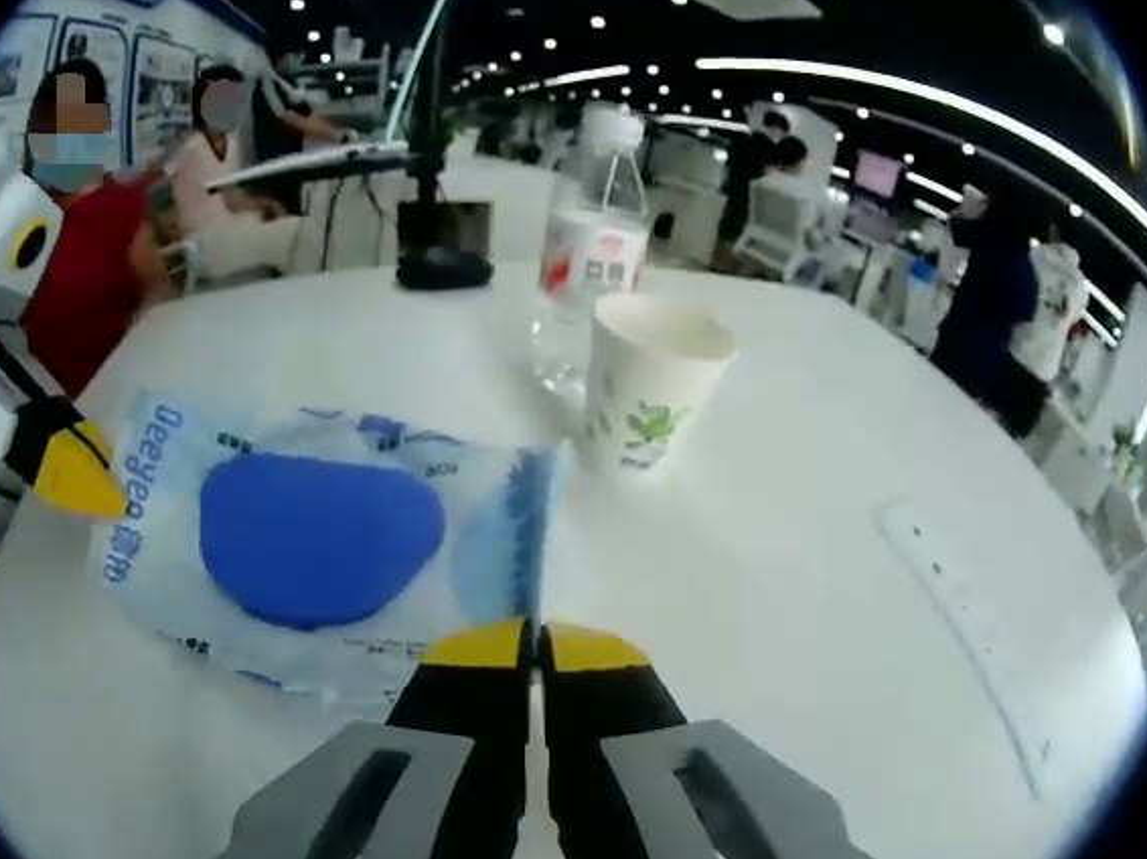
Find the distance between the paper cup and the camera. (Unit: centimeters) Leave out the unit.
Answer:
16.8
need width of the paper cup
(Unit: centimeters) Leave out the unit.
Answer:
5.7
